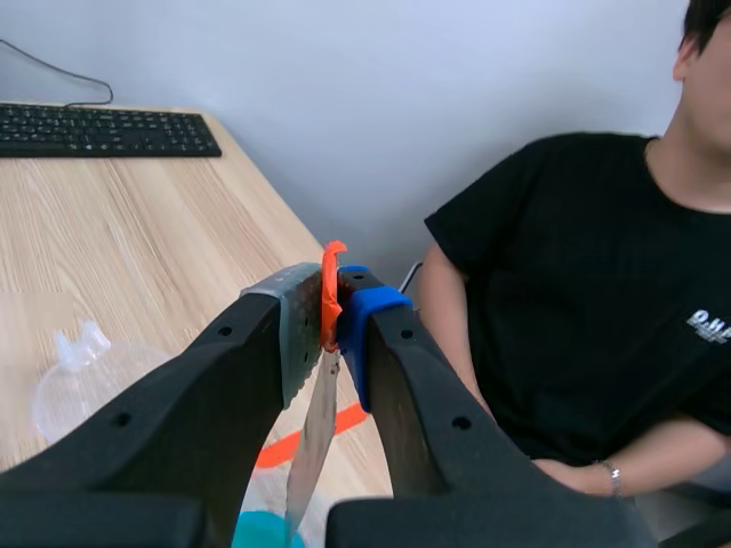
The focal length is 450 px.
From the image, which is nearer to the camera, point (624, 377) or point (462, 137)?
point (624, 377)

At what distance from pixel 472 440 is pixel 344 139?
83.2 centimetres

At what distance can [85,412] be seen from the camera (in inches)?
14.21

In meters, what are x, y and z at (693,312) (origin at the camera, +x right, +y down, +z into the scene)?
(0.412, 0.052, 0.567)

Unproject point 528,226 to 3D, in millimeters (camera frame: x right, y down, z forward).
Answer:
(226, -66, 651)

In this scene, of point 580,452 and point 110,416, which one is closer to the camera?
point 110,416

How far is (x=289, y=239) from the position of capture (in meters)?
0.650

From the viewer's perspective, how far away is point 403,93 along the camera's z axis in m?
0.784

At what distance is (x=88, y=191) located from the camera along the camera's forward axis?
0.576 m

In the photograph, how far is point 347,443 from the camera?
0.444 metres

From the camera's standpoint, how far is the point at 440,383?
74 mm

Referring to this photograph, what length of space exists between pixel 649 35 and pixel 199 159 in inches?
29.08

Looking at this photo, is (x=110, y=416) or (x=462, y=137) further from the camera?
(x=462, y=137)

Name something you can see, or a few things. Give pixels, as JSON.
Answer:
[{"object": "blue beaker", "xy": [260, 532]}]

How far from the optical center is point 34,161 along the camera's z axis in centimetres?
57.9

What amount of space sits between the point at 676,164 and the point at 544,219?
0.170 m

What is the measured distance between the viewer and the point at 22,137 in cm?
58.7

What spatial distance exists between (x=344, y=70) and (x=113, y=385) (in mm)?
622
